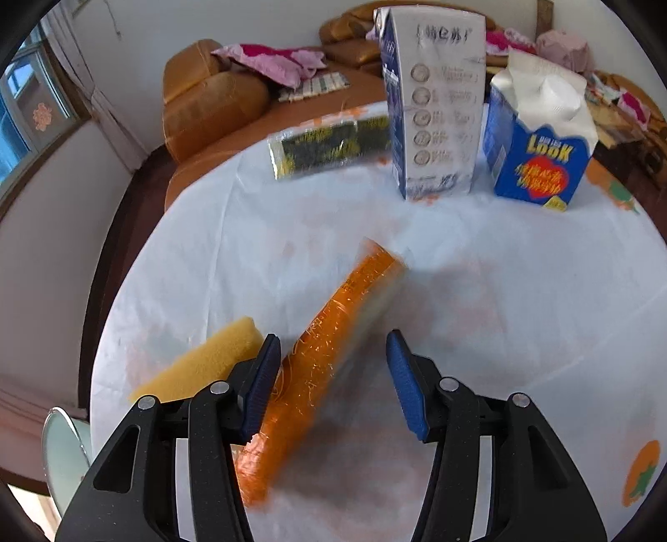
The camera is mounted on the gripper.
Operator: Which has the lower depth value, the green-black packet at pixel (x=321, y=146) or the white carton at pixel (x=438, y=100)?
1. the white carton
2. the green-black packet
Robot: 1
Operator: Please tell me whether the yellow sponge at pixel (x=200, y=363) or the spot at pixel (x=342, y=179) is farther from the camera.
1. the spot at pixel (x=342, y=179)
2. the yellow sponge at pixel (x=200, y=363)
Robot: 1
Operator: Please tell me the depth of the orange wrapper at pixel (x=329, y=338) as seen from the camera.
1. 43 millimeters
2. 107 millimeters
3. 27 millimeters
4. 68 millimeters
Robot: 2
Operator: how far apart the white carton at pixel (x=438, y=100) and the white cloth at pixel (x=500, y=292)
1. 112 millimeters
2. 67 millimeters
Robot: 1
Operator: Distance of the white cloth at pixel (x=500, y=292) from the lens?
1. 123 millimeters
2. 80 millimeters
3. 189 millimeters
Robot: 1
Operator: Is the camera more than 300 millimeters away from the spot at pixel (x=110, y=317)?
1. No
2. Yes
Robot: 1
Operator: Camera-to-spot at pixel (x=534, y=188) range?
1. 139 millimeters
2. 303 millimeters
3. 29 millimeters
4. 64 millimeters
Robot: 1
